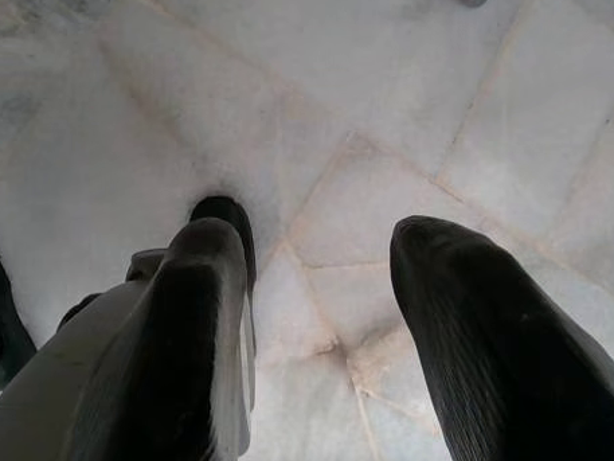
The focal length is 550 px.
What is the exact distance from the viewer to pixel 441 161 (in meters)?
0.64

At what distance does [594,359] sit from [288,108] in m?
0.58

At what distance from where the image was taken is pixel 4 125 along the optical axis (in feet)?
1.90

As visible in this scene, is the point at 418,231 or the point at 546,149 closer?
the point at 418,231

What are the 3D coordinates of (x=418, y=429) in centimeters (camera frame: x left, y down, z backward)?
(-13.1, 23.5, -66.2)

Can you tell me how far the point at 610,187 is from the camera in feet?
2.19

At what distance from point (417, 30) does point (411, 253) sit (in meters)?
0.59

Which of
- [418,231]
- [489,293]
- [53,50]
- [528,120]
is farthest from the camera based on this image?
[528,120]

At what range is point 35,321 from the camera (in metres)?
0.60

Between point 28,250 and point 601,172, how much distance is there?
2.237 feet

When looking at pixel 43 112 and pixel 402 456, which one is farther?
pixel 402 456

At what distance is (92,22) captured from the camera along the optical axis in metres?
0.58

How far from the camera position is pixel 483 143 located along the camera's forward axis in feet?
2.12

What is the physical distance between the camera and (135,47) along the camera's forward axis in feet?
1.94

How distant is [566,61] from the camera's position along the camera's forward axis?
64.9cm

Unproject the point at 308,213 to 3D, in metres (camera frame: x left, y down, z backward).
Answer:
(-0.001, -0.021, -0.629)

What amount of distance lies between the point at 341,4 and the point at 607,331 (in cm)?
50.3

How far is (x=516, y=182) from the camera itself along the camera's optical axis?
2.145 feet

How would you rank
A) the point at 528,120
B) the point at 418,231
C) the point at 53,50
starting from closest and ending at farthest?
1. the point at 418,231
2. the point at 53,50
3. the point at 528,120

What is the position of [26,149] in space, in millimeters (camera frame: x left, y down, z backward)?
(323, -92, -586)

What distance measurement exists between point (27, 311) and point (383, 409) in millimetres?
433

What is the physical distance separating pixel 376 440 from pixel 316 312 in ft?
0.55
